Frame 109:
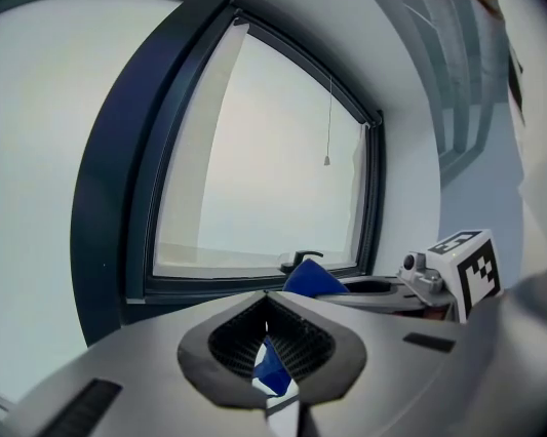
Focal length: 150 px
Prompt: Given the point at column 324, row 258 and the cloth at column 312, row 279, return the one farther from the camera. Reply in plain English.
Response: I'd go with the point at column 324, row 258.

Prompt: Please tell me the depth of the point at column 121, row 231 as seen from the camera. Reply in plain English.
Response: Depth: 6.6 inches.

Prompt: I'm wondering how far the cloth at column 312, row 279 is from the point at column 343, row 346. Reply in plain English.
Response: ~4.4 inches

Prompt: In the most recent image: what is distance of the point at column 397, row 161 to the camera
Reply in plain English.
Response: Somewhere near 24.2 inches.

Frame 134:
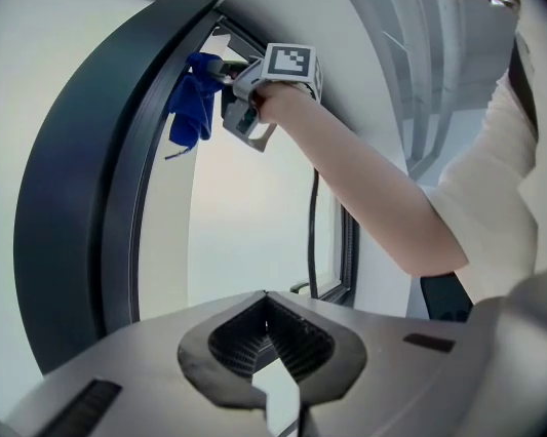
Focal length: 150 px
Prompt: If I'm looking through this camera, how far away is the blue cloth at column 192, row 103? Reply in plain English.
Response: Looks like 7.1 inches.

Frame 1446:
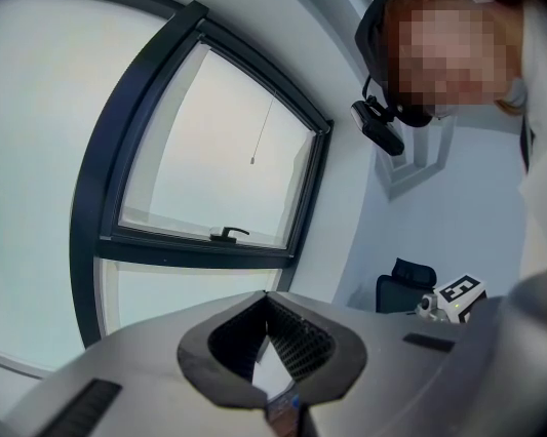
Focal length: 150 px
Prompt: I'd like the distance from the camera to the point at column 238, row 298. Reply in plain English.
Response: About 3.7 inches from the camera.

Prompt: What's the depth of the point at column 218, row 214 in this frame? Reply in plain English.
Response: Around 23.8 inches.

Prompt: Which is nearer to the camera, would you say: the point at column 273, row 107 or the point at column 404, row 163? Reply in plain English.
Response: The nearer one is the point at column 273, row 107.

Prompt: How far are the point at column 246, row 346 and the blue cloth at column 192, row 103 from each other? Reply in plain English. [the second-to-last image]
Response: It comes to 11.3 inches.

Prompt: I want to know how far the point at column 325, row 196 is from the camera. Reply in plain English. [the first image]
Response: That's 22.1 inches.

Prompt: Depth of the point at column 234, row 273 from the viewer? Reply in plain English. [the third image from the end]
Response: I'd estimate 13.9 inches.

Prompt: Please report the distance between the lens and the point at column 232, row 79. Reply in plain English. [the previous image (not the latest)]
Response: Estimated at 6.8 inches.

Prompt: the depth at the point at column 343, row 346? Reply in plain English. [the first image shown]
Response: About 1.8 inches from the camera.

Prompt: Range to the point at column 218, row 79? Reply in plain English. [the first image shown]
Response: It's about 11.7 inches away.

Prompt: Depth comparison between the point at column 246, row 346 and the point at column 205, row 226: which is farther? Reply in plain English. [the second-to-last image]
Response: The more distant is the point at column 205, row 226.

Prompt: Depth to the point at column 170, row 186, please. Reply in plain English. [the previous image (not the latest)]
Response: Estimated at 8.9 inches.

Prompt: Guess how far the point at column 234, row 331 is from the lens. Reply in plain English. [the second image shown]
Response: Depth: 2.6 inches.

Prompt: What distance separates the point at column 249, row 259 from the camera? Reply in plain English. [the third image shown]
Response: I'd estimate 26.8 inches.

